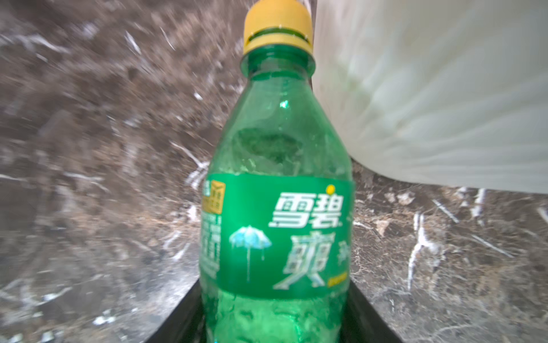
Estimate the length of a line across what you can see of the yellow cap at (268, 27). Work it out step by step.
Actual size ≈ 2.6 cm
Opposite edges: (244, 27), (312, 27)
Size in pixels = 312 - 244 = 68 px
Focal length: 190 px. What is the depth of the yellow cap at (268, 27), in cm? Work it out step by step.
Distance from the camera = focal length * actual size / size in pixels = 190 * 2.6 / 68 = 7.3 cm
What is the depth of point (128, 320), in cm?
20.5
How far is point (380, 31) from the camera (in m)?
0.07
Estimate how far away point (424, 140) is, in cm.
9.2
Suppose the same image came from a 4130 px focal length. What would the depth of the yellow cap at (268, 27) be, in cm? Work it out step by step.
Distance from the camera = focal length * actual size / size in pixels = 4130 * 2.6 / 68 = 157.9 cm
